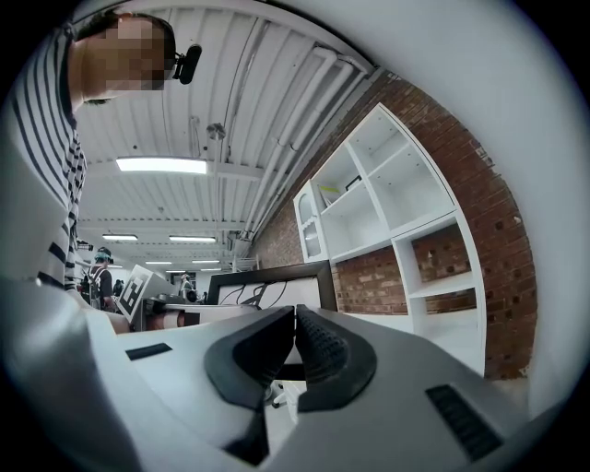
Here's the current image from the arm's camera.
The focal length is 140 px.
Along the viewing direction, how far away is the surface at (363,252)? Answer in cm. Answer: 80.2 centimeters.
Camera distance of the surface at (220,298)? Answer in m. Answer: 0.150 meters.
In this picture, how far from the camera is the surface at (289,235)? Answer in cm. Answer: 208.3 centimeters.
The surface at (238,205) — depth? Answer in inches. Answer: 109.6 inches.
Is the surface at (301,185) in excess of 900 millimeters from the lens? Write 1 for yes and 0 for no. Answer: 1
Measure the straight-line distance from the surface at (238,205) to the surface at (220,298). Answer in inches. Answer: 115.9 inches.
